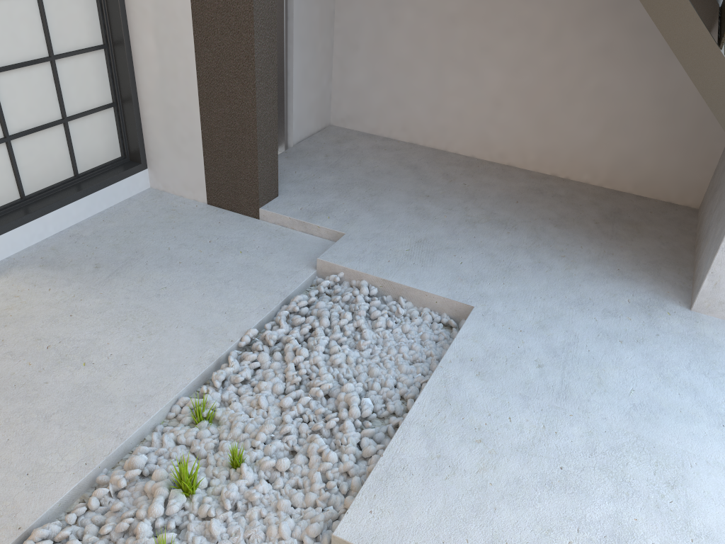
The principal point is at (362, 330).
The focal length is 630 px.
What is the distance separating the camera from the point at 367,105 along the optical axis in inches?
155

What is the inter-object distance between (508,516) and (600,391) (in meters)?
0.67

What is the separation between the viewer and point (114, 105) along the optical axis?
2999 millimetres

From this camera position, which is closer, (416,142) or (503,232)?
(503,232)

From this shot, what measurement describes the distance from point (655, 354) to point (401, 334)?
0.93 metres

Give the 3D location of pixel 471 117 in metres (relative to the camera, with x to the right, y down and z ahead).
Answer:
(0.64, -1.26, 3.68)

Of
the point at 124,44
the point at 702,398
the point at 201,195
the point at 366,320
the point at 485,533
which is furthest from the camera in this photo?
the point at 201,195

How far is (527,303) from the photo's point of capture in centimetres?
250

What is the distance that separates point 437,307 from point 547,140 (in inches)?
63.4

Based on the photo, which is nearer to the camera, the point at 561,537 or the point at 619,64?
the point at 561,537

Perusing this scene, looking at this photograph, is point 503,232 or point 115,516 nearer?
point 115,516

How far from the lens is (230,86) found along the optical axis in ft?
9.00

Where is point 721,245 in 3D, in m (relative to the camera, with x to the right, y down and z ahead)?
(1.36, -0.32, 2.37)

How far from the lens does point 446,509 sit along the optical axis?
5.41ft

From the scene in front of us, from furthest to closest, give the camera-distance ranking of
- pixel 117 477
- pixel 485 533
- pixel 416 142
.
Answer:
pixel 416 142
pixel 117 477
pixel 485 533

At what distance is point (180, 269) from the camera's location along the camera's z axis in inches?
104

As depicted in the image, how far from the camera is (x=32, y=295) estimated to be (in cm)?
241

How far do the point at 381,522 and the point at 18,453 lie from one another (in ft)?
3.45

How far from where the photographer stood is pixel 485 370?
2133 mm

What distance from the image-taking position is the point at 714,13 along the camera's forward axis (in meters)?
2.93

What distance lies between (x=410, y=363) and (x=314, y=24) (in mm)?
2289

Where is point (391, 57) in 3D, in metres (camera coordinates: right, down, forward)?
(0.17, -1.62, 3.70)

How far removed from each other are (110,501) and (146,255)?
1309mm
